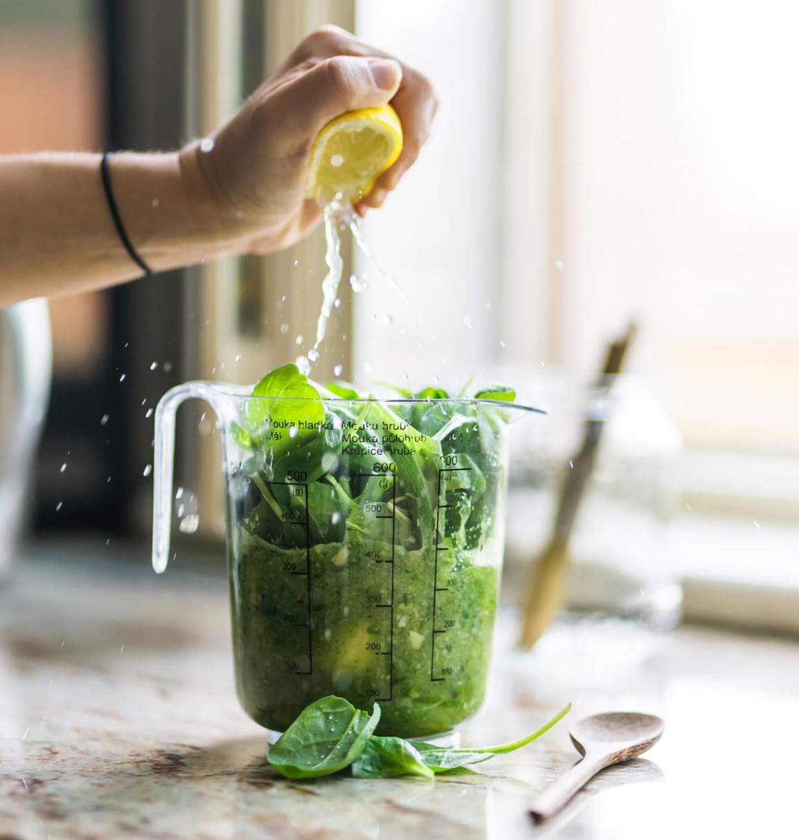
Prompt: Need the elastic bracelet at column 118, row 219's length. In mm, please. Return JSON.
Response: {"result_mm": 59}

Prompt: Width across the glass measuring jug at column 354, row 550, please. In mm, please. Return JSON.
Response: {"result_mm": 139}

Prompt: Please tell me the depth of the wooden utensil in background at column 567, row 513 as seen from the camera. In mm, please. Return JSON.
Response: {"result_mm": 748}

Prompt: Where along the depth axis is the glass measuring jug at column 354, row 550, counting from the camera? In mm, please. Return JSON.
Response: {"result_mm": 563}

